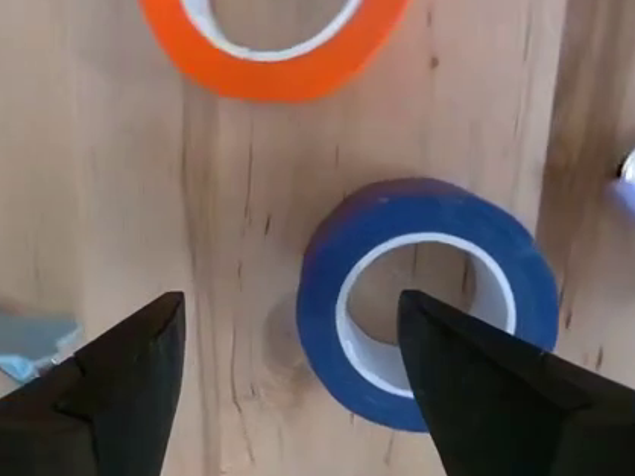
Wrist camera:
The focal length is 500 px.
Prompt: If you convert top-origin pixel y to y-up coordinates using y' = height - y, which has the smaller y', the orange tape roll located at (274,20) or the blue-purple tape roll located at (328,289)?
A. the blue-purple tape roll B. the orange tape roll
Response: A

Prompt: Does a band rising from the image's bottom edge touch the orange tape roll located at (274,20) before it touches the blue-purple tape roll located at (328,289)?
A. no B. yes
Response: A

